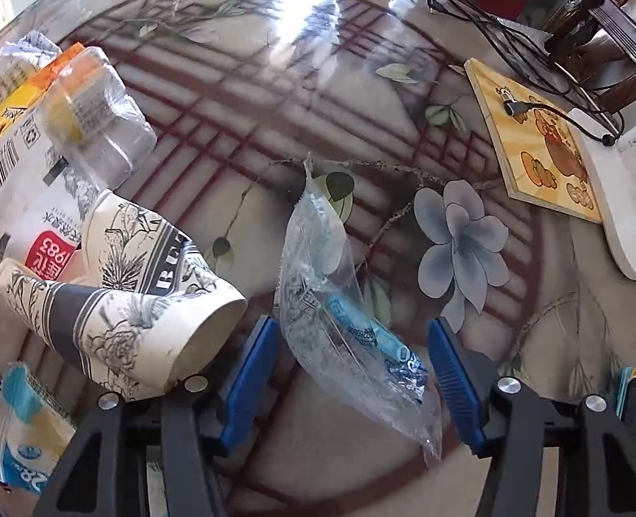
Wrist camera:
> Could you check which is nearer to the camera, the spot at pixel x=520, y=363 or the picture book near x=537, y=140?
the spot at pixel x=520, y=363
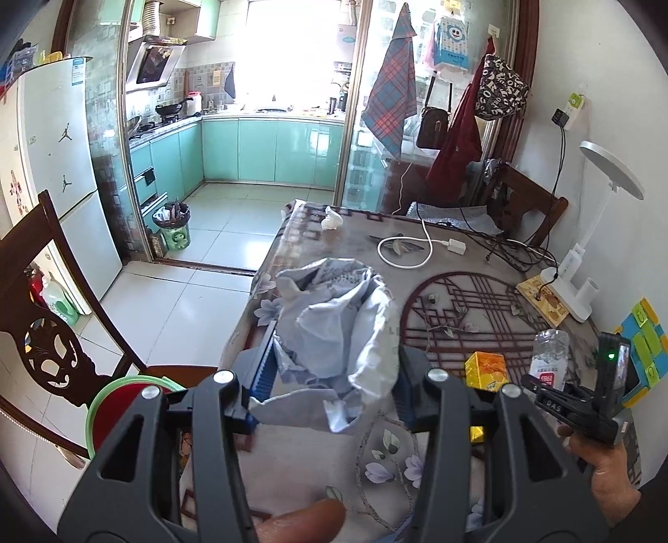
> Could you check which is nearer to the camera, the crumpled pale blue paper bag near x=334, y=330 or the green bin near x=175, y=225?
the crumpled pale blue paper bag
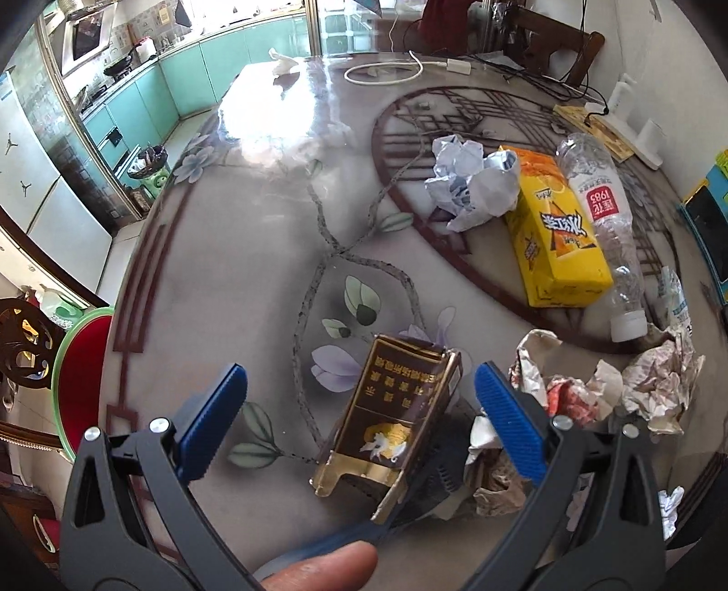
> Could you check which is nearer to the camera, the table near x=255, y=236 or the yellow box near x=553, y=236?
the yellow box
